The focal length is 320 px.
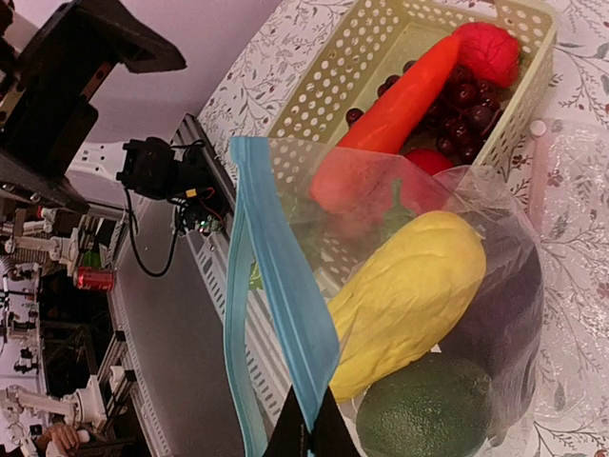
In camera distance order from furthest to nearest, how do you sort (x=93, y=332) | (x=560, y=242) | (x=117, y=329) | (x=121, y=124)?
(x=93, y=332) > (x=117, y=329) > (x=121, y=124) > (x=560, y=242)

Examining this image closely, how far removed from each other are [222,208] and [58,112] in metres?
0.349

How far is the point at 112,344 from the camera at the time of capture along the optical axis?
27.45 inches

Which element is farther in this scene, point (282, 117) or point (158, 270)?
point (158, 270)

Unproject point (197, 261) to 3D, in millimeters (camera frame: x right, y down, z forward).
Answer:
(-181, 58, 520)

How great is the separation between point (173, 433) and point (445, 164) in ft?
2.100

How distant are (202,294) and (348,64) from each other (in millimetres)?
398

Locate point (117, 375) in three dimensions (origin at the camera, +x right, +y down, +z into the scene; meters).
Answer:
(-0.484, 0.382, 0.677)

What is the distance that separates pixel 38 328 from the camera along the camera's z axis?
2.245m

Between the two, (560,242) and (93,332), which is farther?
(93,332)

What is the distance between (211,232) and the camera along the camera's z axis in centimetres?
50.2

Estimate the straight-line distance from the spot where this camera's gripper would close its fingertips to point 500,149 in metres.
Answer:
0.217

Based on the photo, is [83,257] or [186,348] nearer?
[186,348]

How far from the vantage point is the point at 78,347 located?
8.574 feet

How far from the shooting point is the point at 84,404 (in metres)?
0.700

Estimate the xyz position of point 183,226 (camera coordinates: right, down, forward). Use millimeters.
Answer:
(-225, -1, 568)

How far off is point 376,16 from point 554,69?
19.9cm

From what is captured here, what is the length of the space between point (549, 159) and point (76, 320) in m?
3.818

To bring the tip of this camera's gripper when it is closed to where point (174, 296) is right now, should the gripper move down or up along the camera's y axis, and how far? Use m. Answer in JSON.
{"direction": "down", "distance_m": 0.076}

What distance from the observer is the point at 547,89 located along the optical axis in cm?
22.8

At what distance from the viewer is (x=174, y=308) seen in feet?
1.798

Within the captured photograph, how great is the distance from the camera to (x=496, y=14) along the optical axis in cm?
21.2

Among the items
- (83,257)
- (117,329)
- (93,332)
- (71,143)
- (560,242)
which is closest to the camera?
(71,143)

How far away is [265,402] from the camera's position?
0.378 m

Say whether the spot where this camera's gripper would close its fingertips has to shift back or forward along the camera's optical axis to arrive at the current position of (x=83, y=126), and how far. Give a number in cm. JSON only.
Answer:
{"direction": "forward", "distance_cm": 7.2}

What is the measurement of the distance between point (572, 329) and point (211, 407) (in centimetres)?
48.5

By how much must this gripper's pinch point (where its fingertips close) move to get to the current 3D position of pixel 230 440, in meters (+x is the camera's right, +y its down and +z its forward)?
(-0.114, 0.267, 0.312)
